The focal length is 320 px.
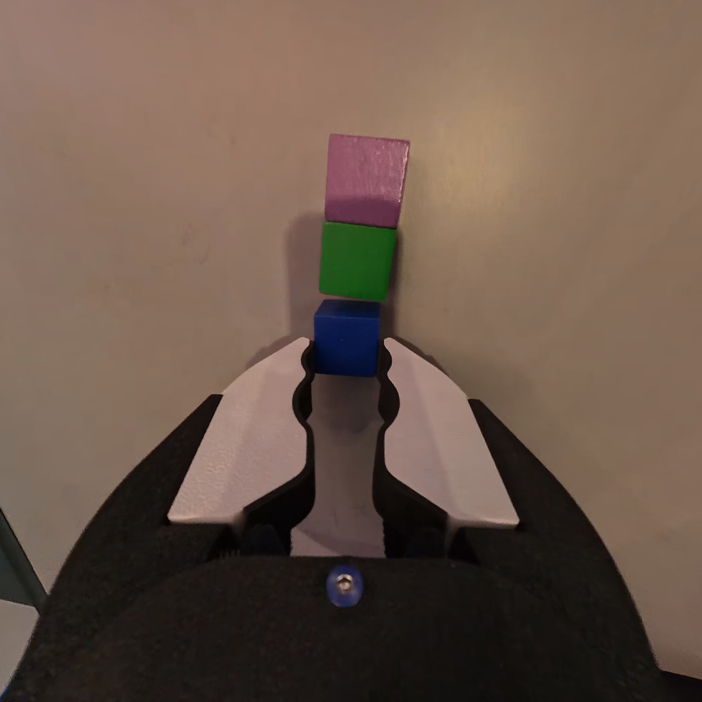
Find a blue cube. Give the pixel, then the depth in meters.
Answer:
(346,331), 0.123 meters

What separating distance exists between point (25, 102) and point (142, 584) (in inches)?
7.39

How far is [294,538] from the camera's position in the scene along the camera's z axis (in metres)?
0.211

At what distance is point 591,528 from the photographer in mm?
61

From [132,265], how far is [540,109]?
177 mm

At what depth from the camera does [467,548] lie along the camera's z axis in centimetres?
5.9

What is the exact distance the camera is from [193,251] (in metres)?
0.146

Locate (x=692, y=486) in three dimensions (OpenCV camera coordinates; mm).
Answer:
(166, 67, 154)

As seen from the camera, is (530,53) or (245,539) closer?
(245,539)

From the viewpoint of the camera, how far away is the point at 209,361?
16.7 cm

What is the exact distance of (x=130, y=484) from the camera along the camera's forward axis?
0.067 metres

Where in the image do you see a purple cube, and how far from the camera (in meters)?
(366, 179), 0.101 meters

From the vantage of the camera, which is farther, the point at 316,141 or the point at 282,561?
the point at 316,141

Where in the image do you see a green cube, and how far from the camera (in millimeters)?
[355,261], 111 millimeters

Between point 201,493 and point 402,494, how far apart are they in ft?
0.139

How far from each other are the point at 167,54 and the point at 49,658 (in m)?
0.171

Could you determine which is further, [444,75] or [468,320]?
[468,320]

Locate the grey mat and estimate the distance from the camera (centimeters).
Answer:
[133, 228], 14.6 centimeters

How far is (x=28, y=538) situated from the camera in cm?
25.6

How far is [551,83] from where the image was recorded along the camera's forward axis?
108 millimetres

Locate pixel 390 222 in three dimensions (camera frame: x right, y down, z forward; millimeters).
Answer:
(13, -41, 105)
